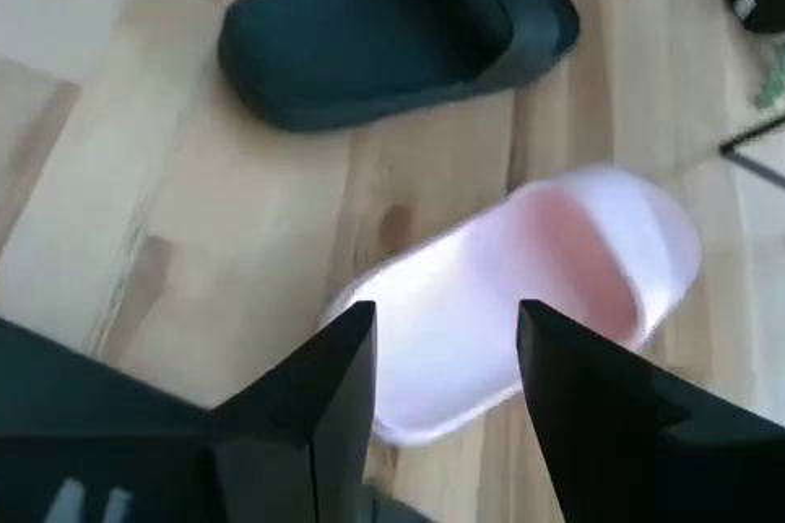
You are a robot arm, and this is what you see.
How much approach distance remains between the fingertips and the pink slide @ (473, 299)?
Around 130 millimeters
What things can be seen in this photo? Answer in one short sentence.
There is a pink slide sandal, a dark slide sandal, a wooden surface, black gripper fingers and a few partly visible items at the right edge.
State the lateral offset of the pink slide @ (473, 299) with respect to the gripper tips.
Right: 22 millimeters
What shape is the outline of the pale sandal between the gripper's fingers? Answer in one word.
Oval
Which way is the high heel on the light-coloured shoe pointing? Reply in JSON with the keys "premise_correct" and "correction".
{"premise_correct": false, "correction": "The light-coloured shoe has no high heel; it is a flat slip-on."}
